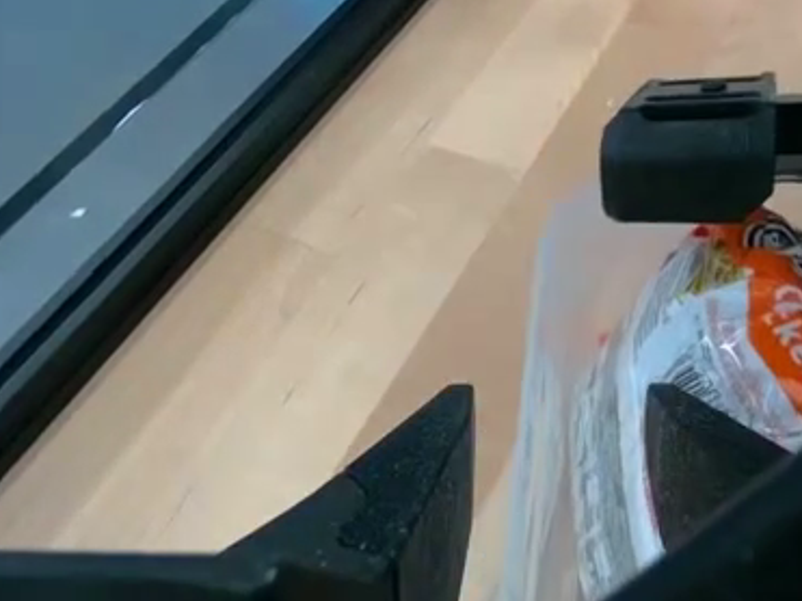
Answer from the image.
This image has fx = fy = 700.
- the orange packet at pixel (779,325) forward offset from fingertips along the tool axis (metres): 0.025
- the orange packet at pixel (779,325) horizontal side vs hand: right
